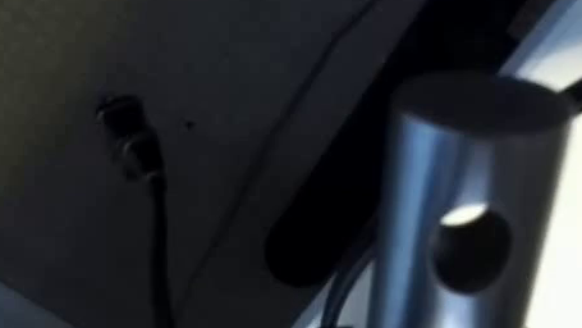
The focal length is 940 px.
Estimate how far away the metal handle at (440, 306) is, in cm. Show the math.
Physical size ~ 2.4 cm
Opposite edges: (370, 290), (524, 326)
Size in pixels = sqrt((524 - 370)**2 + (326 - 290)**2) = 158 px
Depth = focal length * physical size / size in pixels = 940 * 2.4 / 158 = 14.3 cm
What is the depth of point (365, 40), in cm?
96.5
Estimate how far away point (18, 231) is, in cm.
108.1
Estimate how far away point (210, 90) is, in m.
0.998
